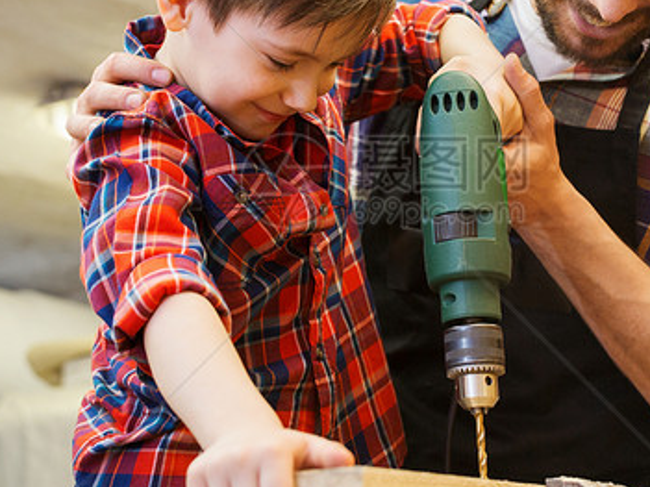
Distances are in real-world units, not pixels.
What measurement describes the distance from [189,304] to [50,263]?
6.00 metres

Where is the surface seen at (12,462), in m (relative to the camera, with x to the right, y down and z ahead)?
(-1.26, 0.88, 5.42)

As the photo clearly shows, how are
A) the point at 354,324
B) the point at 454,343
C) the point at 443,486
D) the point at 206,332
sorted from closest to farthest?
1. the point at 443,486
2. the point at 206,332
3. the point at 454,343
4. the point at 354,324

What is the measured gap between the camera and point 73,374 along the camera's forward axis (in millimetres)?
5606

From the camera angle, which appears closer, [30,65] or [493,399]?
[493,399]

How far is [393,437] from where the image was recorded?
160cm

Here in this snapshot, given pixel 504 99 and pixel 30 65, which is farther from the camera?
pixel 30 65

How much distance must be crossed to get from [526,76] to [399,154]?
325mm

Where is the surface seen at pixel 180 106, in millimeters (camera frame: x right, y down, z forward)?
(-149, -142, 1364)

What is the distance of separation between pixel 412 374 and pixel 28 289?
5.99 meters

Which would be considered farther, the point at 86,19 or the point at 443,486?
the point at 86,19

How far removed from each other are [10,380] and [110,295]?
16.1 ft

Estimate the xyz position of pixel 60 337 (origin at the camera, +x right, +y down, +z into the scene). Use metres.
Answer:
(-1.23, 0.44, 6.20)

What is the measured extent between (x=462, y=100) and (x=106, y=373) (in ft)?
1.53

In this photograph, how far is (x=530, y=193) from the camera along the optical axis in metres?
1.52

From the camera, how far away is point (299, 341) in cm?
145

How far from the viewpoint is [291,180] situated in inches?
57.6

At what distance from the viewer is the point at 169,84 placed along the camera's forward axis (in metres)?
1.41

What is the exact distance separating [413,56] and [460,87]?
0.32 m

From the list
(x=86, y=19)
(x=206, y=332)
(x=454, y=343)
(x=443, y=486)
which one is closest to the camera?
(x=443, y=486)

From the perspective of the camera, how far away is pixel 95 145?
135 centimetres

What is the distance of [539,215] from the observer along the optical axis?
5.04 ft

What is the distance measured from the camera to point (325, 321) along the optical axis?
4.95ft
